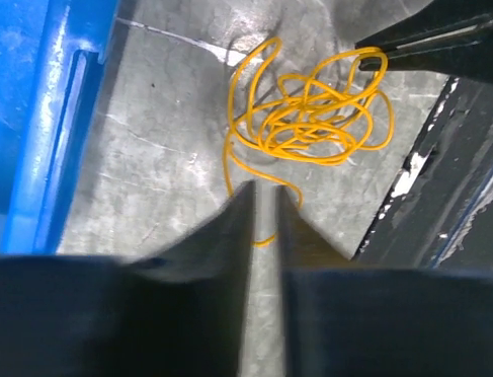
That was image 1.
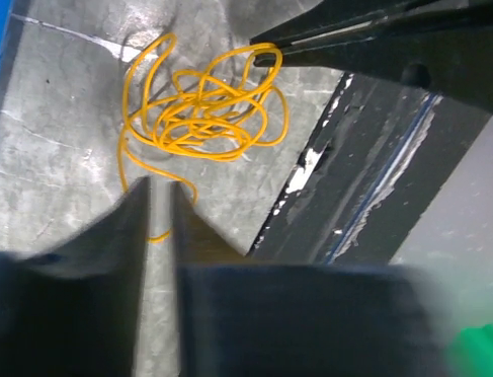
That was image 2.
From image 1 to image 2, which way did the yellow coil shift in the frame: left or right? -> left
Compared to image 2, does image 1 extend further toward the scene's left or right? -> left
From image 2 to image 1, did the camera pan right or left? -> left
